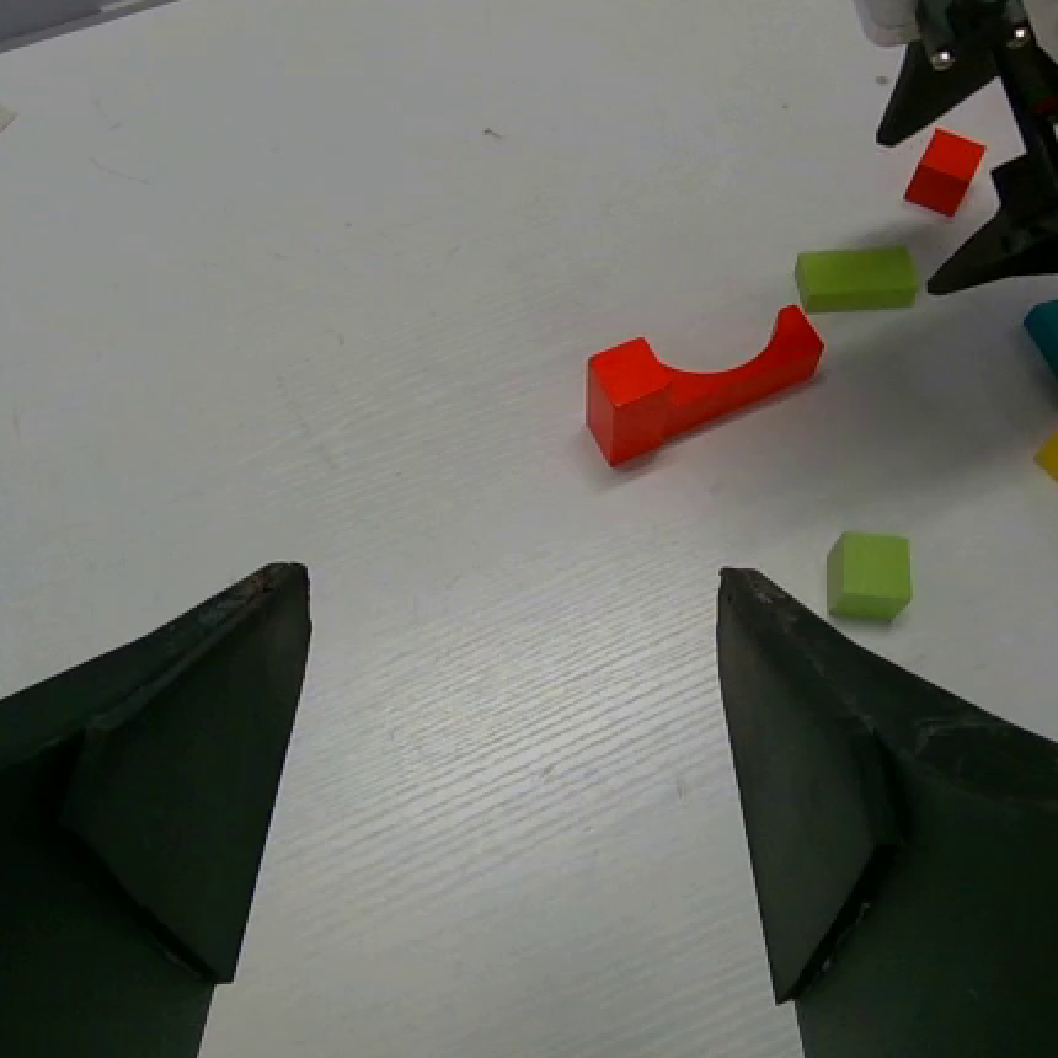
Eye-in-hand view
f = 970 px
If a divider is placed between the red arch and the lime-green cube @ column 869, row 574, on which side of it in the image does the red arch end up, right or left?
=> left
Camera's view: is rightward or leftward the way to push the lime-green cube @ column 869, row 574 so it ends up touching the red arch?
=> leftward
